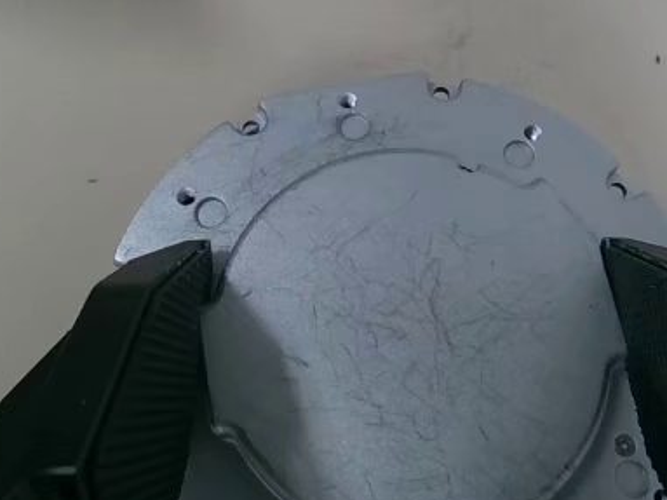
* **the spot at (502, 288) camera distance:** 9.7 cm
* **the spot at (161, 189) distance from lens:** 10.3 cm
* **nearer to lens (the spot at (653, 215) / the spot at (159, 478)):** the spot at (159, 478)
